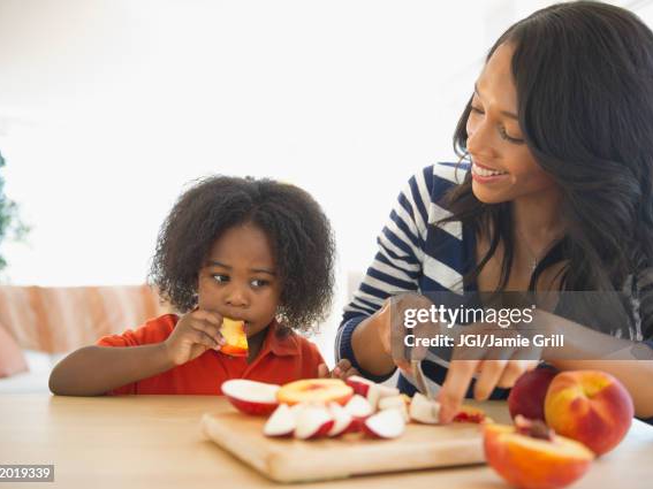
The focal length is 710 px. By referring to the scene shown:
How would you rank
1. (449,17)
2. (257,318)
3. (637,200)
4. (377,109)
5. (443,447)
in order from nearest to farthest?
1. (443,447)
2. (637,200)
3. (257,318)
4. (449,17)
5. (377,109)

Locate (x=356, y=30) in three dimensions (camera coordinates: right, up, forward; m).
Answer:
(0.24, 1.72, 5.67)

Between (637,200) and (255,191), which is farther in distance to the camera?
(255,191)

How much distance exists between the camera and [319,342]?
432cm

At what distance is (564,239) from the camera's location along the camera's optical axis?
1.31 m

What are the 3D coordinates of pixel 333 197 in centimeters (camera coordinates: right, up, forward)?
(8, 57, 845)

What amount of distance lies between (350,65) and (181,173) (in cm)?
286

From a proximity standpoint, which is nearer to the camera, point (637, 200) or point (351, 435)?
point (351, 435)

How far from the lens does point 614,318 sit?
1210 millimetres

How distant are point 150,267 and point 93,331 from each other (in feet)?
8.39

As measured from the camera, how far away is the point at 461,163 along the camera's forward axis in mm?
1539

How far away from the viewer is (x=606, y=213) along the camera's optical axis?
1.18 metres

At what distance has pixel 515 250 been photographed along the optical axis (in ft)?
4.48

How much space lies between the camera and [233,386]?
2.97 feet

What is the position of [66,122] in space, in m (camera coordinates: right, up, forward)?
(-2.95, 1.38, 8.00)

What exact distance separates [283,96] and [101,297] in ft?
12.9

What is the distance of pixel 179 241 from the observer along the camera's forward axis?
62.9 inches

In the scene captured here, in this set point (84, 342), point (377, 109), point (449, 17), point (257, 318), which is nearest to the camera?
point (257, 318)

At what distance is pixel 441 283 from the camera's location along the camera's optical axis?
140 cm

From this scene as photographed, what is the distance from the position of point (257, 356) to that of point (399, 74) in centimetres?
542

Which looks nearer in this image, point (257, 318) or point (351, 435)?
point (351, 435)

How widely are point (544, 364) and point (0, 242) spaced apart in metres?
6.84

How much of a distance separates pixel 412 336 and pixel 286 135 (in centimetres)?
770
